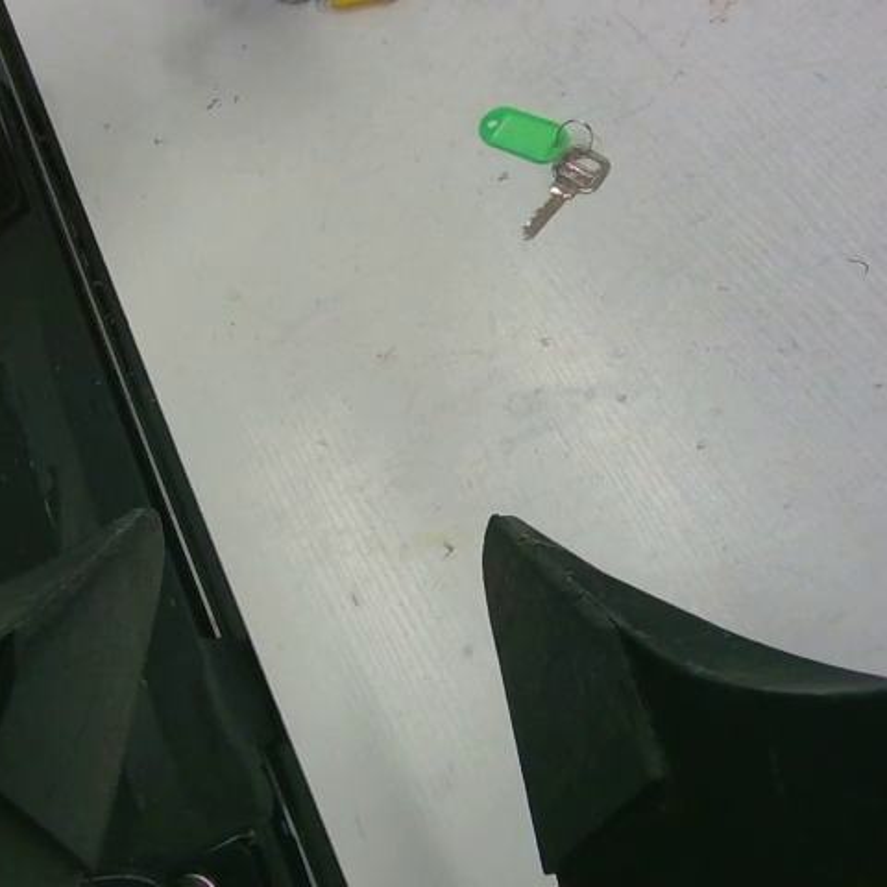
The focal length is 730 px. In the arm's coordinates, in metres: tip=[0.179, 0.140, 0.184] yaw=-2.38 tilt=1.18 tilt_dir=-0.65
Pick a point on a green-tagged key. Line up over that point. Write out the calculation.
Green-tagged key: at (522, 133)
Going straight down, the gripper lands at: (483, 597)
Offset right in the picture ≈ 0.033 m
Offset up in the picture ≈ 0.231 m
Picture right, in the arm's axes = (cos(yaw), sin(yaw)) = (cos(-2.38), sin(-2.38)) = (-0.724, -0.690)
Picture up, in the arm's axes = (-sin(yaw), cos(yaw)) = (0.690, -0.724)
Move = offset right × picture right + offset up × picture up = 0.033 × (-0.724, -0.690) + 0.231 × (0.690, -0.724) = (0.135, -0.190) m
Goal = tip + move = (0.179, 0.140) + (0.135, -0.190) = (0.314, -0.050) m
Length of the move = √(0.135² + (-0.190)²) = 0.233 m
Lined up already (within 0.02 m)? 0.233 ≥ 0.02, so no
